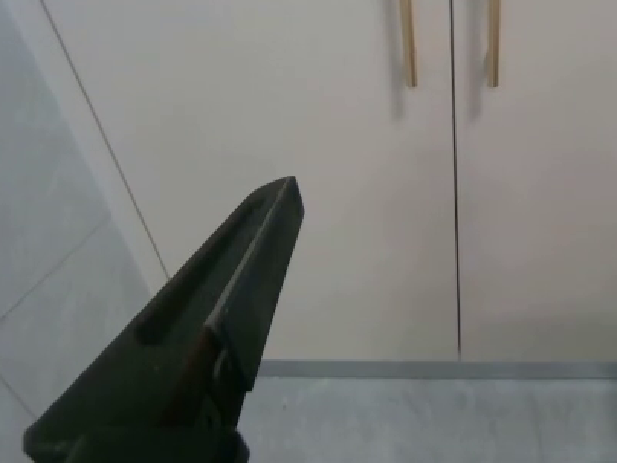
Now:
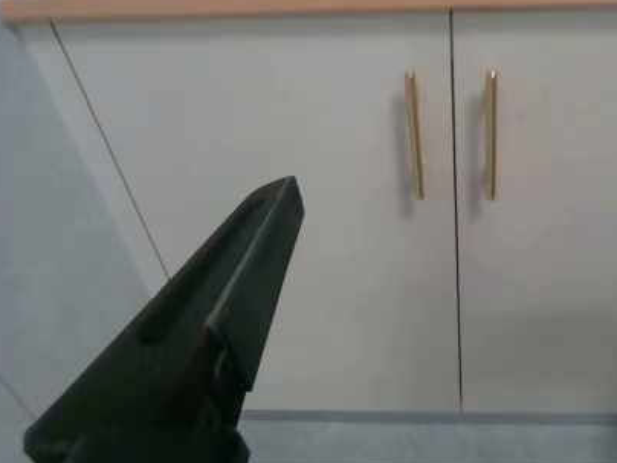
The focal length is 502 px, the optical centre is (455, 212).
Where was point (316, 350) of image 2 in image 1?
[300, 286]
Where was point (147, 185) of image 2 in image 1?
[105, 80]
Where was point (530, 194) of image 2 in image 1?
[538, 89]
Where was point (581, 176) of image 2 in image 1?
[595, 65]
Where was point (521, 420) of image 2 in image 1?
[524, 375]
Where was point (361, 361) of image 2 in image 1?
[349, 299]
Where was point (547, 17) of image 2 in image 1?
out of view
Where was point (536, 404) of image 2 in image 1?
[542, 351]
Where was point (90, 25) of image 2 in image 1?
out of view
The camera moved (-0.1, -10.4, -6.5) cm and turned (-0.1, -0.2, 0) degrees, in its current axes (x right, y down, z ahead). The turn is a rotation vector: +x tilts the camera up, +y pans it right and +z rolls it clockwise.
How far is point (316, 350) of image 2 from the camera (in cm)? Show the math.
Match in image 1: (300, 286)
Lens distortion: small
With the camera's turn undone = (300, 286) rotated by (0.1, 0.2, 0) degrees = (302, 285)
Disparity in y = 285 − 350 = -65 px
Pixels from centre = 285 − 212 = 73 px
Depth = (focal length × move down − pixels from centre × move ahead) / disparity = (502 × (-10.4) − 73 × (-6.5)) / (-65) = (-5220.8 − (-474.5)) / (-65) = -4746.3 / (-65) = 73.0 cm
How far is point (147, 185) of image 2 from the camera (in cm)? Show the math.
Match in image 1: (105, 80)
Lens distortion: small
With the camera's turn undone = (105, 80) rotated by (0.1, 0.2, 0) degrees = (107, 79)
Disparity in y = 79 − 185 = -106 px
Pixels from centre = 79 − 212 = -133 px
Depth = (focal length × move down − pixels from centre × move ahead) / disparity = (502 × (-10.4) − (-133) × (-6.5)) / (-106) = (-5220.8 − 864.5) / (-106) = -6085.3 / (-106) = 57.4 cm
